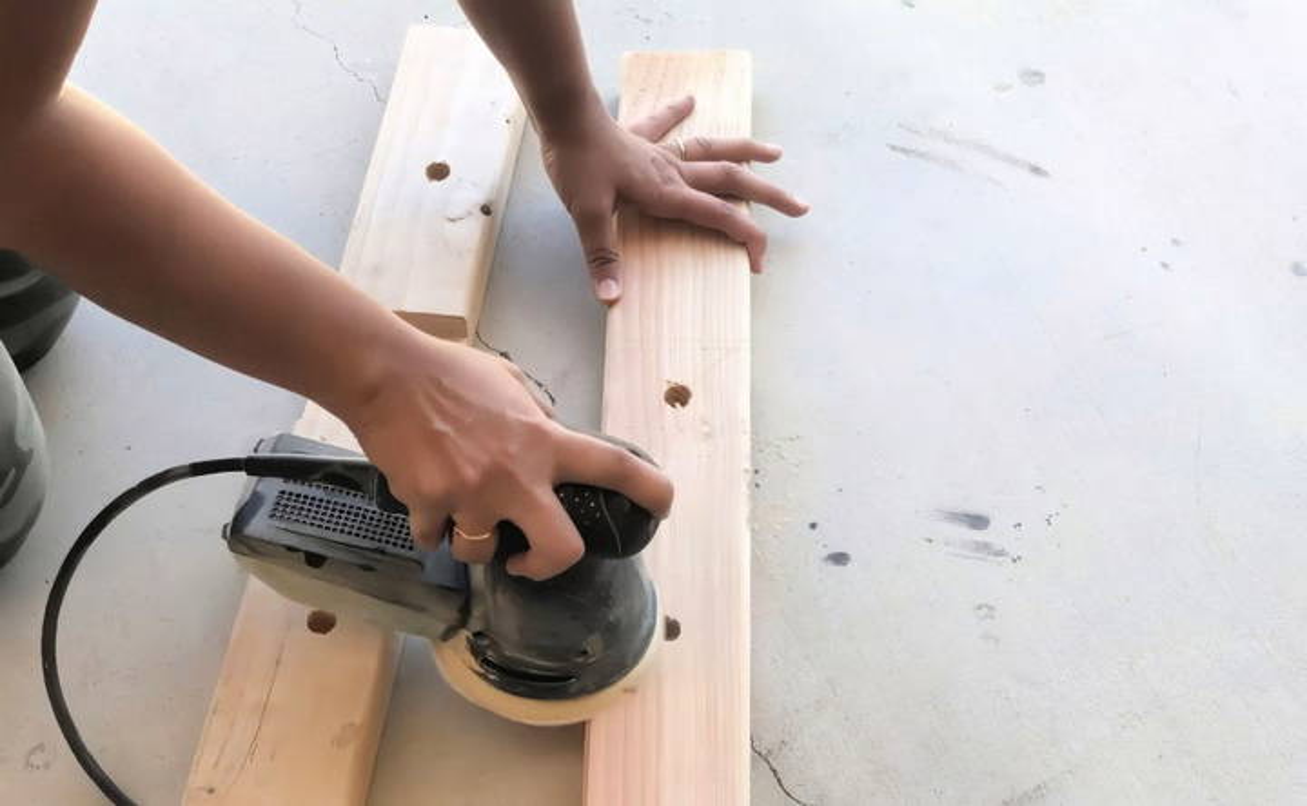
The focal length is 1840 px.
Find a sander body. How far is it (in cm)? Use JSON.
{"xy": [449, 598], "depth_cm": 105.7}
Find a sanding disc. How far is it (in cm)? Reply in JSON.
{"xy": [530, 707], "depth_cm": 109.3}
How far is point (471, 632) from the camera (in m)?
1.077
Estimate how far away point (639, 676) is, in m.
1.100
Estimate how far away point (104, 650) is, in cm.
117.2
